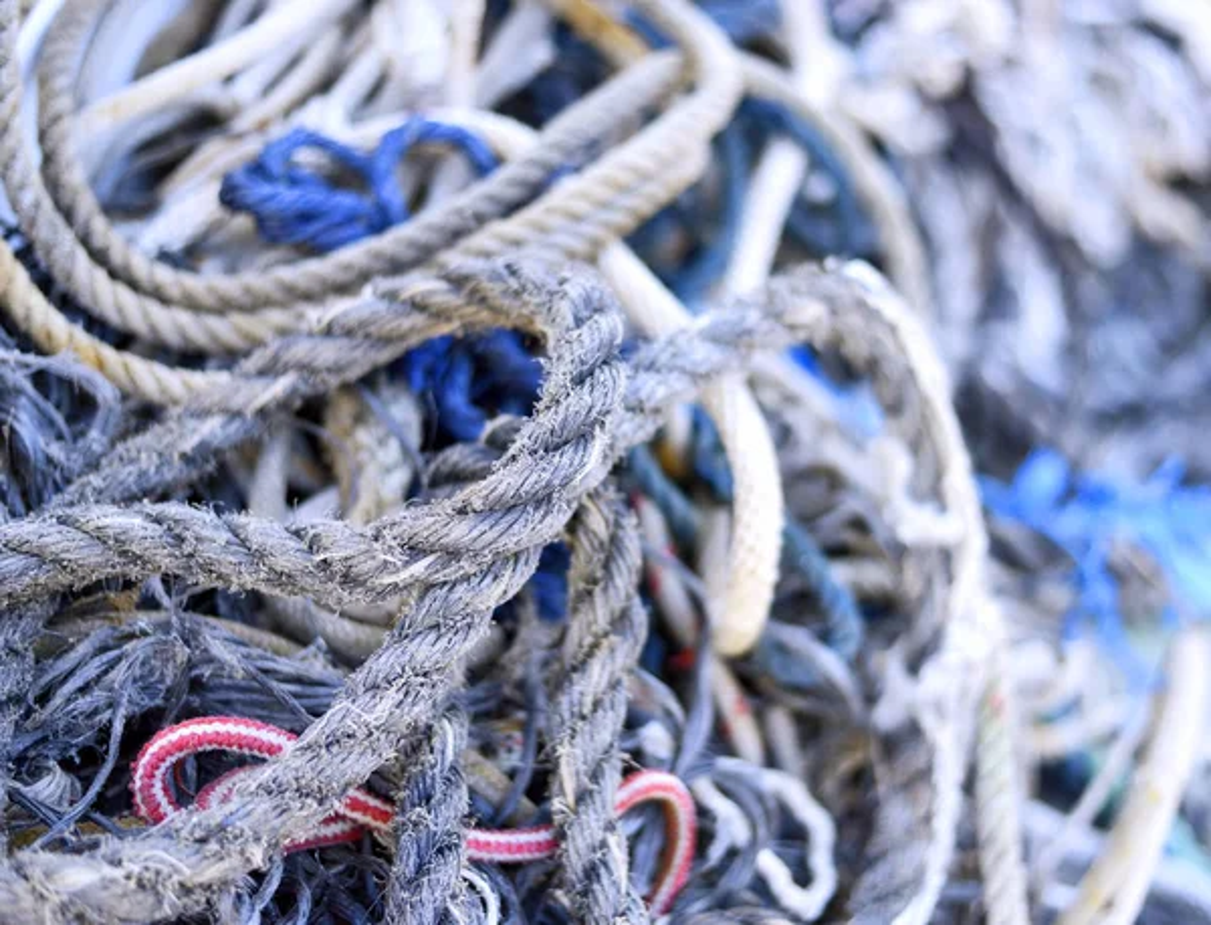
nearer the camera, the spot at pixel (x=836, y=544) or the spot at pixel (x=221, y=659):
the spot at pixel (x=221, y=659)
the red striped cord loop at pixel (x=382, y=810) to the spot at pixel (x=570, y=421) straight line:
15 centimetres
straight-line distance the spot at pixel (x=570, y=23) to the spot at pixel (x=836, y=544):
30 centimetres
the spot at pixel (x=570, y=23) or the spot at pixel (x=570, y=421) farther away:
the spot at pixel (x=570, y=23)
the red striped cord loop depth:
63 centimetres
